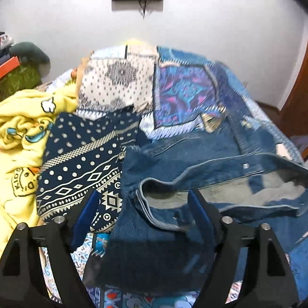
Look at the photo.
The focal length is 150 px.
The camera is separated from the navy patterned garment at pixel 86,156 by 0.244 m.
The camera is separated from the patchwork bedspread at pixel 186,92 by 0.398 m.
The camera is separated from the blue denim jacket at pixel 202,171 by 0.220 m.
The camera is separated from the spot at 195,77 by 0.429 m.
